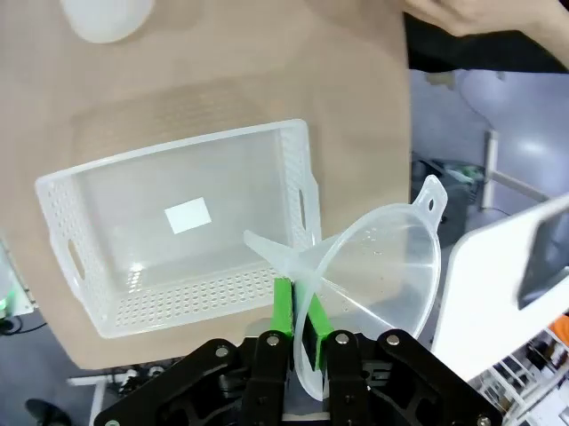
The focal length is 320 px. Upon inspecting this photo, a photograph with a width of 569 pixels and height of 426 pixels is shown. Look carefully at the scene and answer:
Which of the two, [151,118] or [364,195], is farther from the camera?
[364,195]

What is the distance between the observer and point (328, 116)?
388 mm

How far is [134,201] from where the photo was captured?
0.365 metres

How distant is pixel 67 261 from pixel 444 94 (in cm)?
164.5

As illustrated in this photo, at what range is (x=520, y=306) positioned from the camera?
2.333 ft

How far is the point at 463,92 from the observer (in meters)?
1.413

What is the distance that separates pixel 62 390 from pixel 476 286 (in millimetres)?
2435

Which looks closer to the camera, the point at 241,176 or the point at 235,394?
the point at 235,394

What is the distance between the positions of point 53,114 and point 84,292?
0.703 ft

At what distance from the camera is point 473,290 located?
0.625 m

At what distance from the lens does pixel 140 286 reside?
1.338ft

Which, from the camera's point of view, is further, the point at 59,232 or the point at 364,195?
the point at 364,195

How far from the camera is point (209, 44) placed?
12.58 inches

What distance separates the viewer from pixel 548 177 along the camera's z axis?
1867mm

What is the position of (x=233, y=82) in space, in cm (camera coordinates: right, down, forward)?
(-6.2, -15.5, 34.4)

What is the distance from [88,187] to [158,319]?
185 mm

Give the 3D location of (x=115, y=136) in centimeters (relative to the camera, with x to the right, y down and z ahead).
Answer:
(-20.1, -9.5, 33.0)
